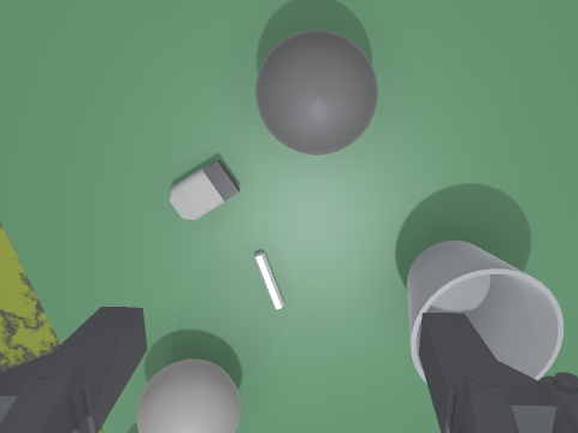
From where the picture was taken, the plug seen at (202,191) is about 322 mm away.
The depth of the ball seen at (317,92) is 247 mm.
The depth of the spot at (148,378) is 379 mm.
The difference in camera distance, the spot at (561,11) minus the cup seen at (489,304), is -49 mm.
